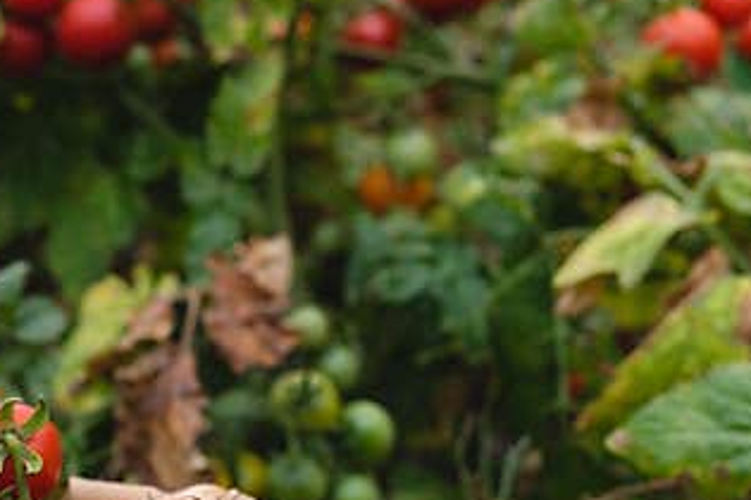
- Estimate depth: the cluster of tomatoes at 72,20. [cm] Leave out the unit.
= 164.7
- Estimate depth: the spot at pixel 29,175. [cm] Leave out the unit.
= 168.9
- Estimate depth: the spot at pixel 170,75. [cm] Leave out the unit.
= 171.0
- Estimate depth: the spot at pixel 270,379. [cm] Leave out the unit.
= 161.7
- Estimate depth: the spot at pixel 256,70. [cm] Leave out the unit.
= 165.2
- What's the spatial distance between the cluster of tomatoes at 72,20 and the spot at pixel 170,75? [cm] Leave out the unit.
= 8.1
